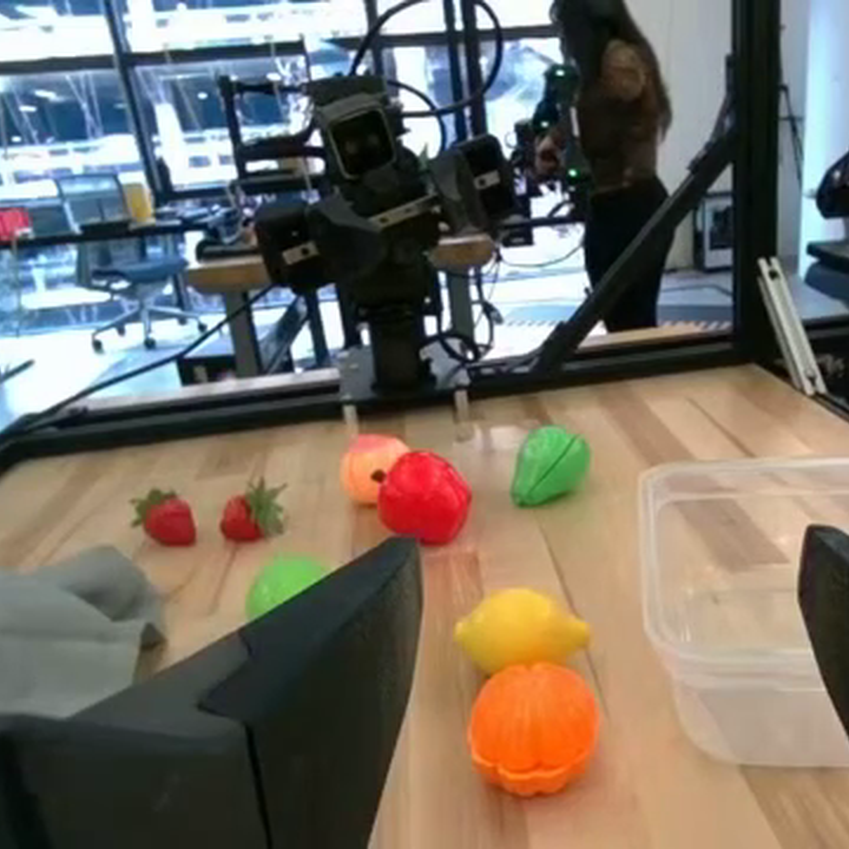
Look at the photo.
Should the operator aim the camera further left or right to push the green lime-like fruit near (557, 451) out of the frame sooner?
left
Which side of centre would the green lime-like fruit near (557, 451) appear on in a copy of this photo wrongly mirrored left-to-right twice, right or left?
right
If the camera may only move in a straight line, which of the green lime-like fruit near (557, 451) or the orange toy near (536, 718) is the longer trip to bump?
the green lime-like fruit
